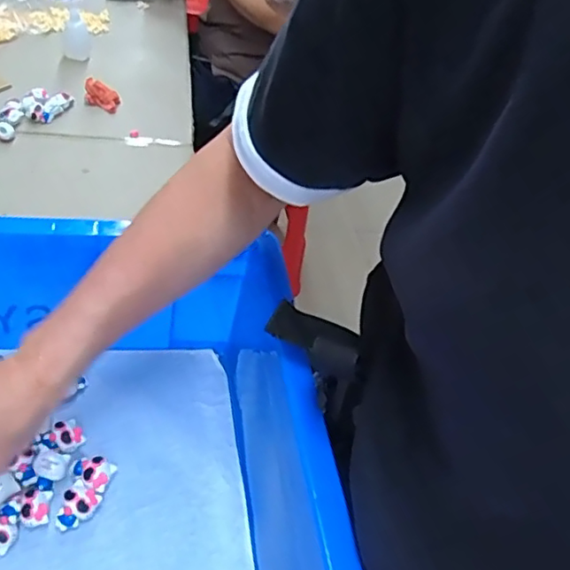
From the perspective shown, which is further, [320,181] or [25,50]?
[25,50]

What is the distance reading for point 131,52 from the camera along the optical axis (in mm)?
986

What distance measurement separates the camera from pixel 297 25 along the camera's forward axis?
27.3 cm

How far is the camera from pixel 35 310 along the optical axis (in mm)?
470

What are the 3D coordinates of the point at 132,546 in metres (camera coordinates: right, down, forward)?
(-0.114, 0.194, 0.411)

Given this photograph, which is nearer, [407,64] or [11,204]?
[407,64]

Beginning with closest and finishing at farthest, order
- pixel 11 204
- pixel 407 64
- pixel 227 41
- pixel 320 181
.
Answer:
1. pixel 407 64
2. pixel 320 181
3. pixel 11 204
4. pixel 227 41

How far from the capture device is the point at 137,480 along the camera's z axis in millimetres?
443

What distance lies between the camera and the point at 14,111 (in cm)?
75.6

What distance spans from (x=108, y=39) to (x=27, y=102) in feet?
0.96

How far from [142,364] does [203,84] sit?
32.37 inches

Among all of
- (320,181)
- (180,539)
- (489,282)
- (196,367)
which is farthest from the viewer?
(196,367)

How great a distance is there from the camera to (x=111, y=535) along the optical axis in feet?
1.35

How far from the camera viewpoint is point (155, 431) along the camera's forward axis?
47.7cm

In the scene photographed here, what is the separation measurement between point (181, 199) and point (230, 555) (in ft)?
0.86

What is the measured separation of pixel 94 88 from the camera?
0.83 metres

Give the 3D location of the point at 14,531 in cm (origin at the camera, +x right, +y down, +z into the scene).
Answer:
(-19.3, 17.7, 38.2)

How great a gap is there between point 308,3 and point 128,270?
189 millimetres

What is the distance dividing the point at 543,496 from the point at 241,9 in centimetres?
111.6

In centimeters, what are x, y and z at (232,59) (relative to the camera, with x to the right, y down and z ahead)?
(-11.4, -45.4, 117.4)

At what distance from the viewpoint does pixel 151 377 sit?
1.692 feet

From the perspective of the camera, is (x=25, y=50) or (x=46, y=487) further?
(x=25, y=50)

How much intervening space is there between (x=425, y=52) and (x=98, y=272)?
0.769 ft
